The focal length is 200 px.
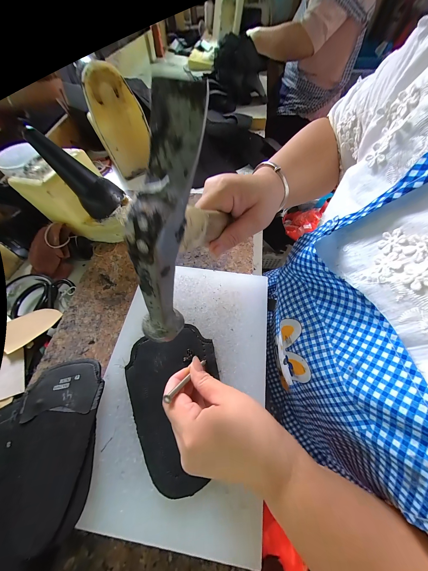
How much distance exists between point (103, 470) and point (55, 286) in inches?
11.96

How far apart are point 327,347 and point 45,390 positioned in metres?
0.322

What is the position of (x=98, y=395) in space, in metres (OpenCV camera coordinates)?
(-0.131, 0.125, 0.231)

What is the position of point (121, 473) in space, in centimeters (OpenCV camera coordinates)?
(-9.2, 18.6, 20.1)

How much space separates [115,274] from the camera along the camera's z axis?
36.0 centimetres

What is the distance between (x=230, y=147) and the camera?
59.4cm

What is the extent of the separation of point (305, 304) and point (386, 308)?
6.4cm

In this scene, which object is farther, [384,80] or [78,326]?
[78,326]

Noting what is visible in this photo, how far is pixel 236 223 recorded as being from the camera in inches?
7.65

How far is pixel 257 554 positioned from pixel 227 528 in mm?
29

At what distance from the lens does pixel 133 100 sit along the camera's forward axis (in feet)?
1.441

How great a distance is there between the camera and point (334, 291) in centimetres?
17.7

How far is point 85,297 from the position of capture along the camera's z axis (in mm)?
338

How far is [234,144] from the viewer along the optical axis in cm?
59.4

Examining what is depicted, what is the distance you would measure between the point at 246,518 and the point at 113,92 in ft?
2.337

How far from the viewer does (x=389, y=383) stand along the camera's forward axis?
130 mm

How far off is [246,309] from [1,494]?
1.078 feet

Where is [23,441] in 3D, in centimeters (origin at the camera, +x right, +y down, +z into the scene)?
(-21.4, 17.4, 22.7)

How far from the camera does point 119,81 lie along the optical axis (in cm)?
41.8

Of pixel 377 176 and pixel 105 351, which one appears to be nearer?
pixel 377 176

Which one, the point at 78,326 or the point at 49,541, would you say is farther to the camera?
the point at 78,326

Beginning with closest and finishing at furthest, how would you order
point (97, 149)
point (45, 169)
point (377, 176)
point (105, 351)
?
point (377, 176) → point (105, 351) → point (45, 169) → point (97, 149)

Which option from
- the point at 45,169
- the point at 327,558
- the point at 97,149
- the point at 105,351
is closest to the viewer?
the point at 327,558
